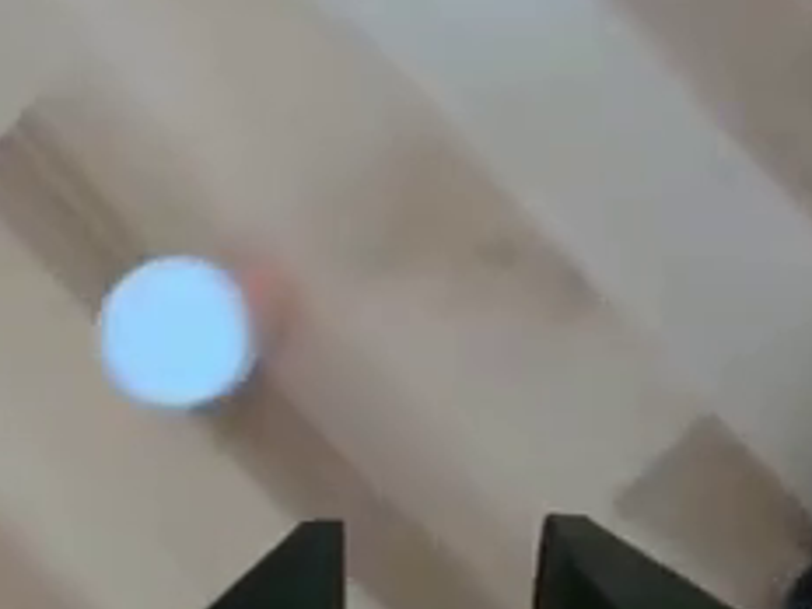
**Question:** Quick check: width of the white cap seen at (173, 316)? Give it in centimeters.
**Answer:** My estimate is 2.9 centimeters.

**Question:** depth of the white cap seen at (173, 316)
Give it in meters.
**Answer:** It's 0.207 meters away.

